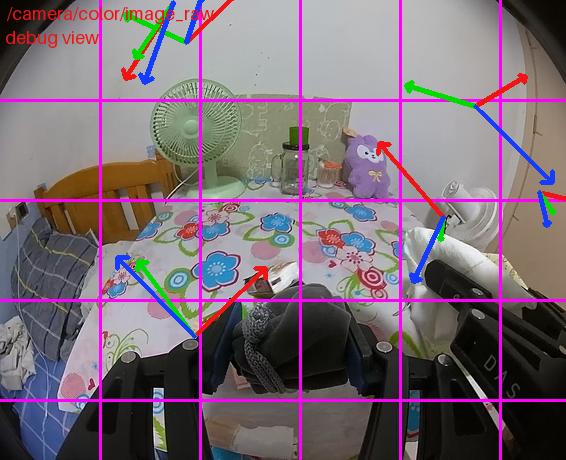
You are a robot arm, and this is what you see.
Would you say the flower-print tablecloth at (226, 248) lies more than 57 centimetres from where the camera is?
no
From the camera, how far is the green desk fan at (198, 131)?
38.9 centimetres
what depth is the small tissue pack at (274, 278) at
25.2 centimetres
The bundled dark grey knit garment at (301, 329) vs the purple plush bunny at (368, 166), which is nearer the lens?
the bundled dark grey knit garment
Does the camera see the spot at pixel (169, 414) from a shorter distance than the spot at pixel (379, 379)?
yes
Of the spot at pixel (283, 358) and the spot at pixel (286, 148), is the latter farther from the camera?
yes
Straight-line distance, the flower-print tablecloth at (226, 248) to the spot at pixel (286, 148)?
30.6 centimetres
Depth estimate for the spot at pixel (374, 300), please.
29.9 centimetres
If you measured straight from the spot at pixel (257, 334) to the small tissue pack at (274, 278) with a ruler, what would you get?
16.9 centimetres
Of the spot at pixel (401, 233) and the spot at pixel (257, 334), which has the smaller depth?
the spot at pixel (257, 334)
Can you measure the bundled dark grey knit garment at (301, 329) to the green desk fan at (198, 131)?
45.6 centimetres
